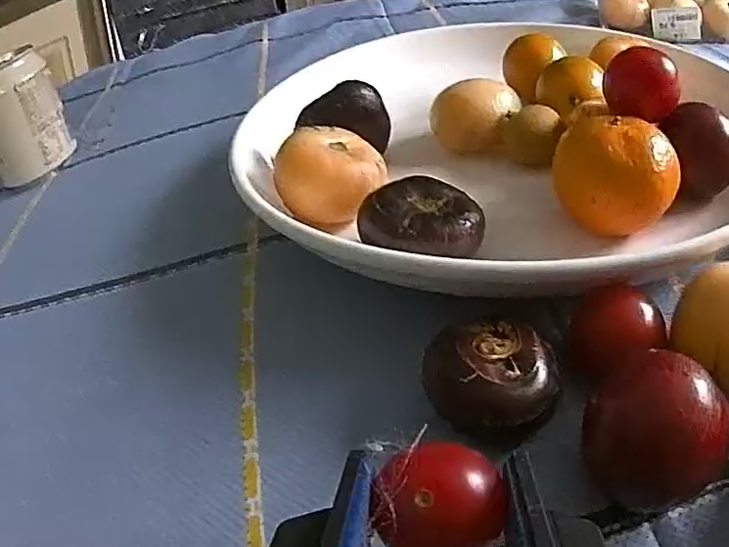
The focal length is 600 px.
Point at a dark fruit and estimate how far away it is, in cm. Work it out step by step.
Location: (417, 213)
Endpoints: (361, 204), (484, 225)
Span in the image = √((484 - 361)² + (225 - 204)²) = 125 px
True span ≈ 4.3 cm
Depth = focal length · true span / span in the image = 600 · 4.3 / 125 = 20.6 cm
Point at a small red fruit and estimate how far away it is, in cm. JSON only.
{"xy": [640, 76], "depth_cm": 20.8}
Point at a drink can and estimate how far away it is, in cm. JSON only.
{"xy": [15, 103], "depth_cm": 30.5}
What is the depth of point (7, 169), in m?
0.329
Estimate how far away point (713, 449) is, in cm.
13.2
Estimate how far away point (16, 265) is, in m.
0.268
